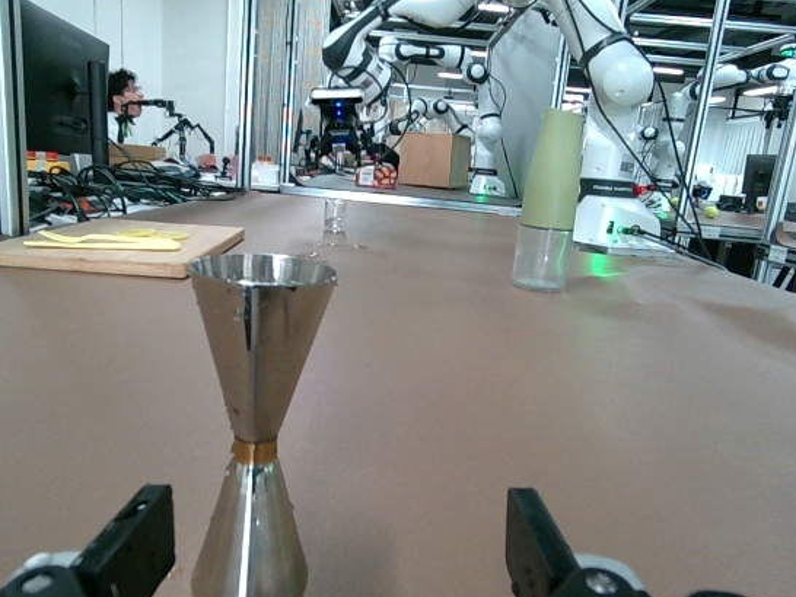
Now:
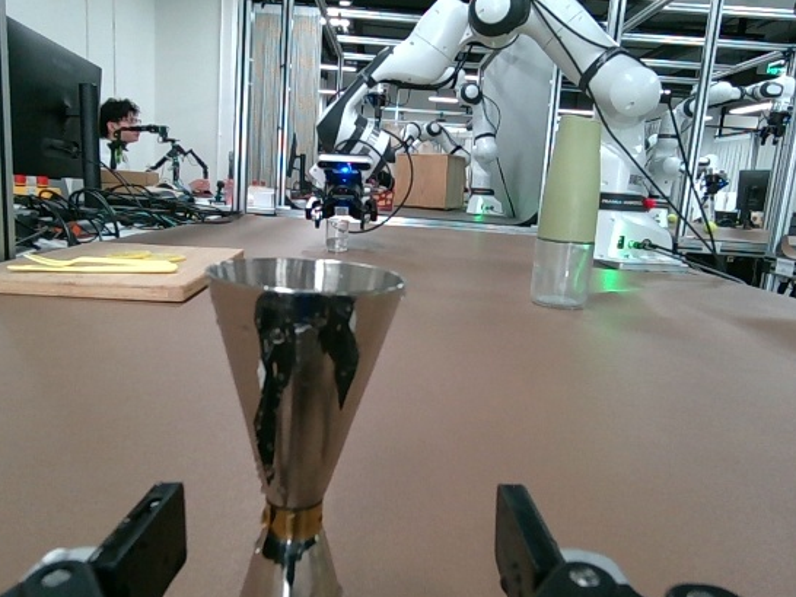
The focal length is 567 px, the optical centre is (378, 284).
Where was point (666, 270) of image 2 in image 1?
[653, 255]
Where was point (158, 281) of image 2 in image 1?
[162, 258]
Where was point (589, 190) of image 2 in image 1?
[570, 179]
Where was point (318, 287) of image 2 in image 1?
[276, 278]
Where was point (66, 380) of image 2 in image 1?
[80, 347]
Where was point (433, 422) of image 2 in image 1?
[400, 390]
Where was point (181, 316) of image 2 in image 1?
[183, 291]
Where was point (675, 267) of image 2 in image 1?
[662, 252]
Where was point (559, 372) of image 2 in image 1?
[523, 349]
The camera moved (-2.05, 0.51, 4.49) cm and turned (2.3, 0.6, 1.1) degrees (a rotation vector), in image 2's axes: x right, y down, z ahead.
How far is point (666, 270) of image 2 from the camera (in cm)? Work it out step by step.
Match in image 1: (653, 255)
Lens distortion: small
Corrected for the turn = (653, 255) rotated by (-2.3, -0.6, -1.1) degrees = (645, 273)
Shift in x = 645 - 666 = -21 px
Pixels from centre = 645 - 378 = 267 px
Depth = (focal length * move right - pixels from centre * move ahead) / shift = (567 * (-2.05) - 267 * 4.49) / (-21) = (-1162.35 - 1198.83) / (-21) = -2361.18 / (-21) = 112.4 cm
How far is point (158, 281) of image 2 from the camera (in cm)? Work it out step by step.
Match in image 1: (162, 258)
Lens distortion: small
Corrected for the turn = (162, 258) rotated by (-2.3, -0.6, -1.1) degrees = (155, 285)
Shift in y = 285 - 281 = 4 px, too small to triangulate
Estimated depth ≈ 61.2 cm
